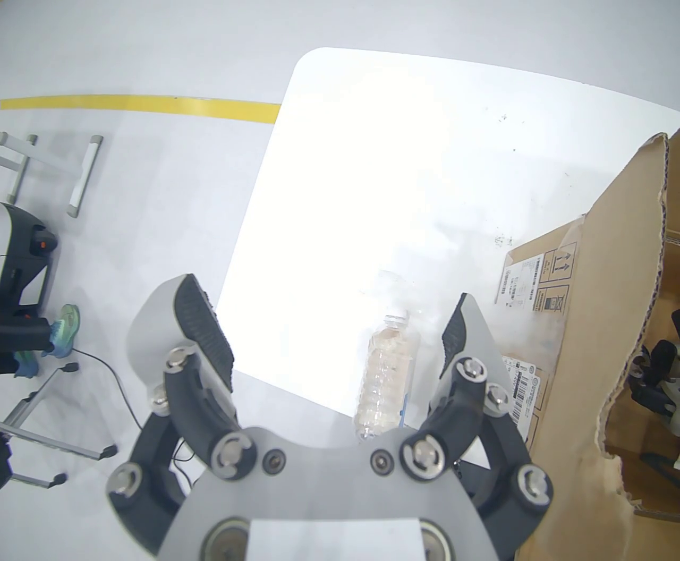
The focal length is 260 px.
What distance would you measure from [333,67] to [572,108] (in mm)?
391

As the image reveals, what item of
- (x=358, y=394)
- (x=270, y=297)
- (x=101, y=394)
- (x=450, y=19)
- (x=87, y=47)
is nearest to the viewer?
(x=358, y=394)

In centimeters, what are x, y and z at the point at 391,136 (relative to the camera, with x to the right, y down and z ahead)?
(9.8, -23.8, 40.5)

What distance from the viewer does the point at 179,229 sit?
1176mm

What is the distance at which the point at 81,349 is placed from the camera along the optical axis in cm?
123.1

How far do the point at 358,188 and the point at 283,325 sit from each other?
0.251 m

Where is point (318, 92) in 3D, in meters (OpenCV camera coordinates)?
(-0.023, -0.338, 0.437)

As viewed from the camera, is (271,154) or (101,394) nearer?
(271,154)

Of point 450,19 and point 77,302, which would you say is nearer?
point 450,19

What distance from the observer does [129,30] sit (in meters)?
1.408

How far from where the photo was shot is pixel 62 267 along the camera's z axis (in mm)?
1308

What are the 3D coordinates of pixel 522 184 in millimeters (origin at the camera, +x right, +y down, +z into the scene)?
(280, -146, 358)

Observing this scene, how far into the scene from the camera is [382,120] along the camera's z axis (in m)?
0.410

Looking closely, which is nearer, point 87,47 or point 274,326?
point 274,326

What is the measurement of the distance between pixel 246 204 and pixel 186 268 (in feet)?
1.319

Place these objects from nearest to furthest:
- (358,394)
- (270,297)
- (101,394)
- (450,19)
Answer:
(358,394), (270,297), (450,19), (101,394)

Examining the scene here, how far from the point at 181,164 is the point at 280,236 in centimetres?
113.7

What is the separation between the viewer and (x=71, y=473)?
1163mm

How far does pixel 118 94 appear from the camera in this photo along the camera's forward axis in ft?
4.453

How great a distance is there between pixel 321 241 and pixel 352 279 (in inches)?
3.19

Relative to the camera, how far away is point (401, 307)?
0.377 metres

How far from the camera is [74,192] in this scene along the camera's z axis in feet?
4.290

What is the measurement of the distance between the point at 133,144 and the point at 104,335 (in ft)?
3.311
